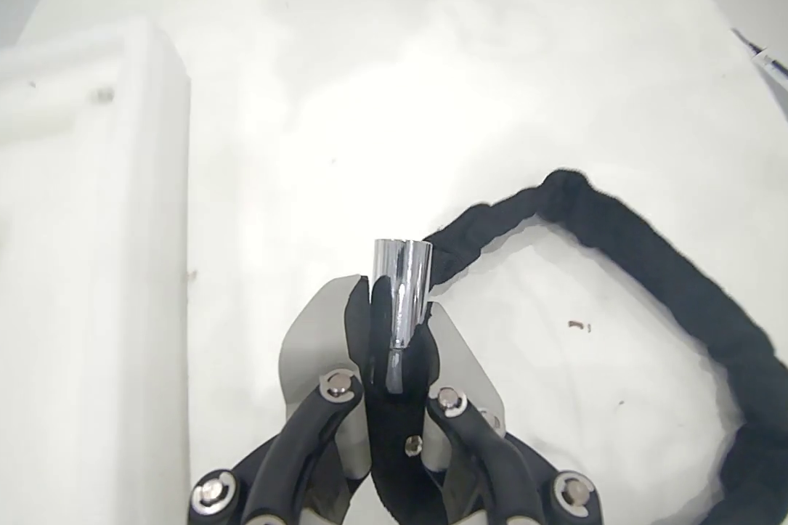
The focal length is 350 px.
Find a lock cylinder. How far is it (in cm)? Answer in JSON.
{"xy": [403, 287], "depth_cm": 11.2}
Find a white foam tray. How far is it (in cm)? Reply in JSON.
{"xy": [63, 287], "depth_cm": 15.1}
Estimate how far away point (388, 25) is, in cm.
25.2
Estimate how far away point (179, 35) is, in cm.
24.9
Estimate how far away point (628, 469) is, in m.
0.16
